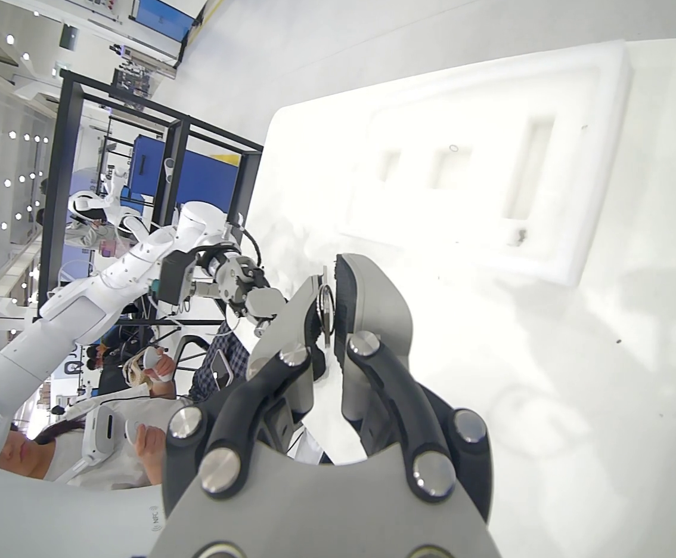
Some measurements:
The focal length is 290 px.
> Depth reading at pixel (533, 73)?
257 millimetres
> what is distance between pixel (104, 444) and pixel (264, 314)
715 millimetres
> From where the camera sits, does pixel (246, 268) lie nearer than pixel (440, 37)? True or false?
true
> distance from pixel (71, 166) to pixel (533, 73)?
1292 millimetres
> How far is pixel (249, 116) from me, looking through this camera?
2275 millimetres
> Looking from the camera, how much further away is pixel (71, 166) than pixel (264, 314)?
524 millimetres
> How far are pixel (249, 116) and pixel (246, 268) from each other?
2348 millimetres
